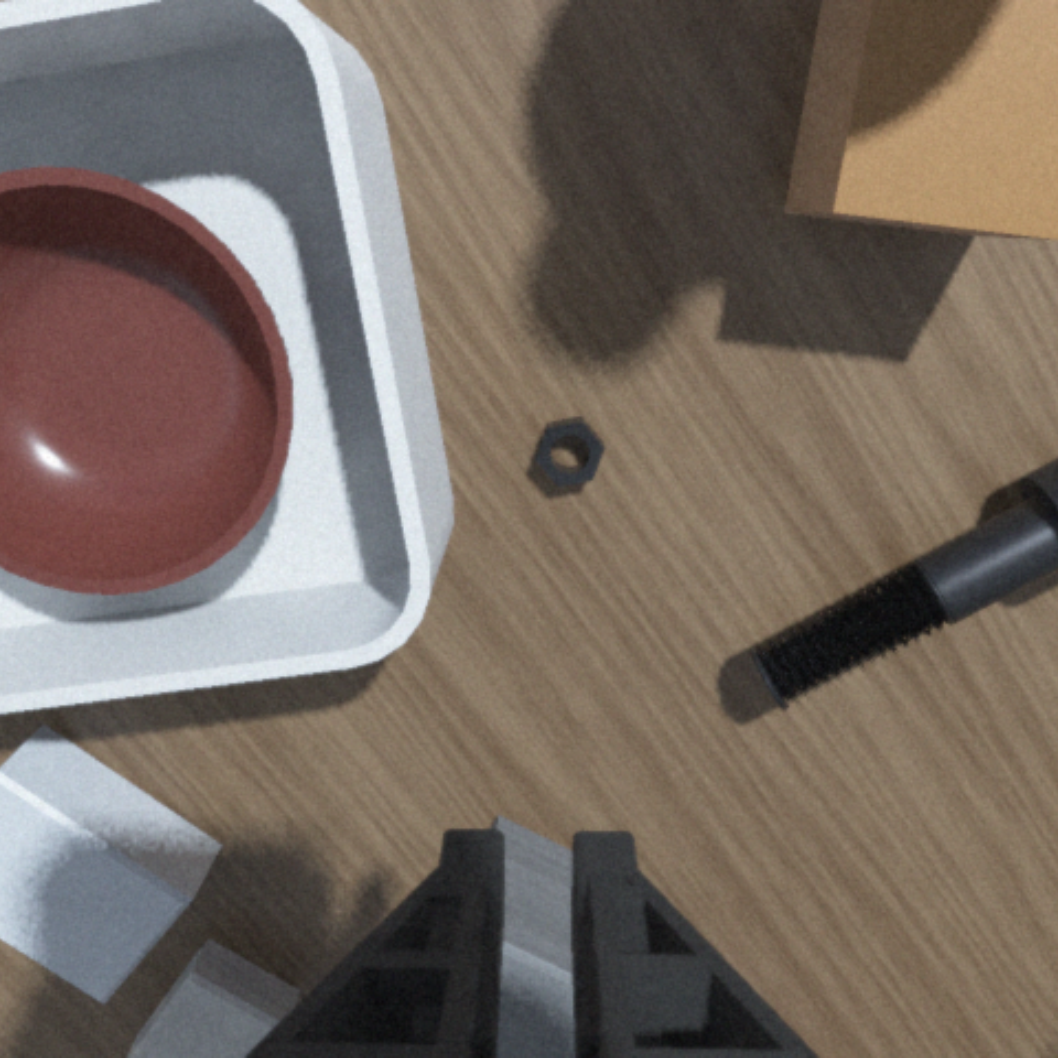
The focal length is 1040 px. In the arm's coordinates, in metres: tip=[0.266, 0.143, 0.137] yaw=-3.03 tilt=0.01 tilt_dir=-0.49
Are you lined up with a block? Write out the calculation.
Block: pixel (69, 865)
Where the gripper would land: (549, 518)
Gap right in the image ≈ -0.104 m
Gap up in the image ≈ -0.075 m
Image right, in the arm's axes = (cos(yaw), sin(yaw)) = (cos(-3.03), sin(-3.03)) = (-0.994, -0.111)
Image up, in the arm's axes = (-sin(yaw), cos(yaw)) = (0.111, -0.994)
Move = gap right × image right + gap up × image up = -0.104 × (-0.994, -0.111) + (-0.075) × (0.111, -0.994) = (0.095, 0.086) m
New position = tip + move = (0.266, 0.143) + (0.095, 0.086) = (0.361, 0.229) m
Distance to move = √(0.095² + 0.086²) = 0.128 m
Lined up (within 0.02 m)? 0.128 ≥ 0.02, so no
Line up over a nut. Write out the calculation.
Nut: pixel (571, 472)
Where the gripper would land: (549, 518)
Gap right in the image ≈ 0.005 m
Gap up in the image ≈ 0.011 m
Image right, in the arm's axes = (cos(yaw), sin(yaw)) = (cos(-3.03), sin(-3.03)) = (-0.994, -0.111)
Image up, in the arm's axes = (-sin(yaw), cos(yaw)) = (0.111, -0.994)
Move = gap right × image right + gap up × image up = 0.005 × (-0.994, -0.111) + 0.011 × (0.111, -0.994) = (-0.004, -0.011) m
New position = tip + move = (0.266, 0.143) + (-0.004, -0.011) = (0.262, 0.132) m
Distance to move = √((-0.004)² + (-0.011)²) = 0.012 m
Lined up to begin with (within 0.02 m)? 0.012 < 0.02, so yes
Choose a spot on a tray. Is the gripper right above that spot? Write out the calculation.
Tray: pixel (272, 197)
Where the gripper would land: (549, 518)
Gap right in the image ≈ -0.056 m
Gap up in the image ≈ 0.067 m
Image right, in the arm's axes = (cos(yaw), sin(yaw)) = (cos(-3.03), sin(-3.03)) = (-0.994, -0.111)
Image up, in the arm's axes = (-sin(yaw), cos(yaw)) = (0.111, -0.994)
Move = gap right × image right + gap up × image up = -0.056 × (-0.994, -0.111) + 0.067 × (0.111, -0.994) = (0.063, -0.060) m
New position = tip + move = (0.266, 0.143) + (0.063, -0.060) = (0.329, 0.083) m
Distance to move = √(0.063² + (-0.060)²) = 0.087 m
Lined up (within 0.02 m)? 0.087 ≥ 0.02, so no
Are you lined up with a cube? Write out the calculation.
Cube: pixel (953, 113)
Where the gripper would land: (549, 518)
Gap right in the image ≈ 0.064 m
Gap up in the image ≈ 0.080 m
Image right, in the arm's axes = (cos(yaw), sin(yaw)) = (cos(-3.03), sin(-3.03)) = (-0.994, -0.111)
Image up, in the arm's axes = (-sin(yaw), cos(yaw)) = (0.111, -0.994)
Move = gap right × image right + gap up × image up = 0.064 × (-0.994, -0.111) + 0.080 × (0.111, -0.994) = (-0.055, -0.087) m
New position = tip + move = (0.266, 0.143) + (-0.055, -0.087) = (0.211, 0.056) m
Distance to move = √((-0.055)² + (-0.087)²) = 0.103 m
Lined up (within 0.02 m)? 0.103 ≥ 0.02, so no
